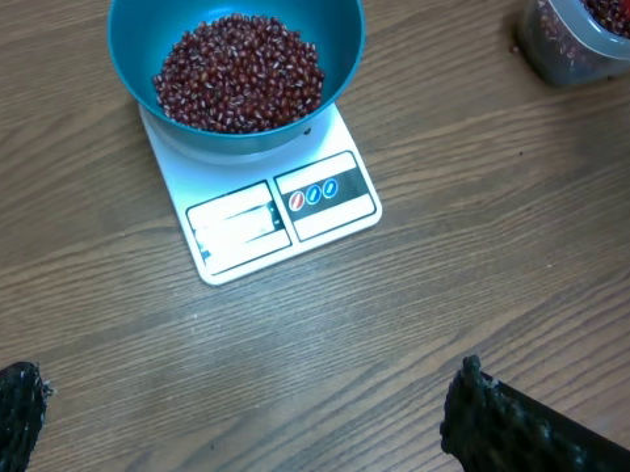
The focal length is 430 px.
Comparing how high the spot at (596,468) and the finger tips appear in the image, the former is lower.
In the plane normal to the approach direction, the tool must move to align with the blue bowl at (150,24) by 8 cm to the left and 8 cm up.
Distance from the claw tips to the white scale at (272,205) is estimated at 24 cm.
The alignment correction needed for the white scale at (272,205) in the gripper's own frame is 2 cm to the right and 5 cm down.
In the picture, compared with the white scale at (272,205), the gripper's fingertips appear lower.
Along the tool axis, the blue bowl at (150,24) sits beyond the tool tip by 28 cm.
